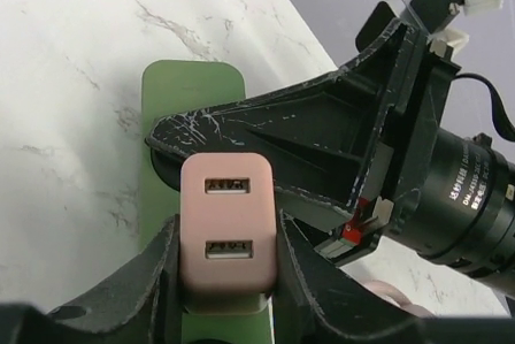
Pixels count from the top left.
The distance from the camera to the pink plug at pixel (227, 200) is 12.2 centimetres.
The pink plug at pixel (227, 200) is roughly 2.6 centimetres across.
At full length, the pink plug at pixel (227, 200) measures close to 4.5 centimetres.
